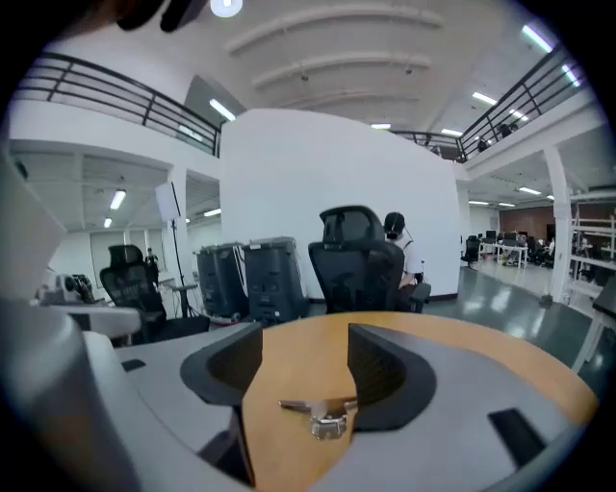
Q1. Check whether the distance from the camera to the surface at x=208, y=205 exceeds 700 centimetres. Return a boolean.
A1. false

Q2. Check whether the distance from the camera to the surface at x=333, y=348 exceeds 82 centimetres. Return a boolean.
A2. false

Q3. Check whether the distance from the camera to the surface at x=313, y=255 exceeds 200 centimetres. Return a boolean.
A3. false

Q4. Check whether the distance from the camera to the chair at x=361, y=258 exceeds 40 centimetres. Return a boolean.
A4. true

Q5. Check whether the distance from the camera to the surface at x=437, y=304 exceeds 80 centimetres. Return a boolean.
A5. true

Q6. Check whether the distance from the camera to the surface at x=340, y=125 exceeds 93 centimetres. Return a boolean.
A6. true

